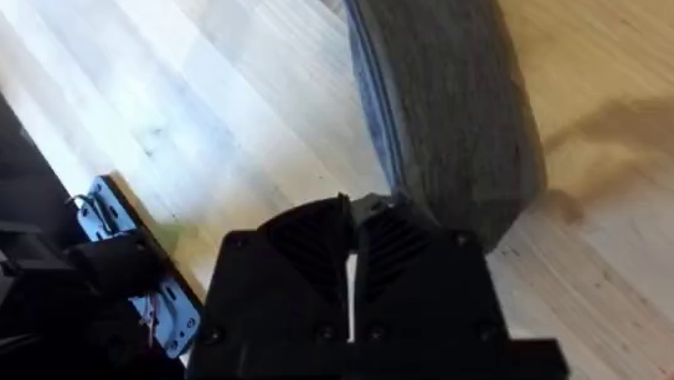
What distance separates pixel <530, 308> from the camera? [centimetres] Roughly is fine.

approx. 29 cm

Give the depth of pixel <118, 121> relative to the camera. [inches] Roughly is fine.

approx. 19 in

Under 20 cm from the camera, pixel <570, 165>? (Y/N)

N

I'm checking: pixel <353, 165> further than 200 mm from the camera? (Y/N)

Y

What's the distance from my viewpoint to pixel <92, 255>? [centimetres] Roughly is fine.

approx. 41 cm

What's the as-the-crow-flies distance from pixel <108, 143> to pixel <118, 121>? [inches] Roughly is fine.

approx. 1 in

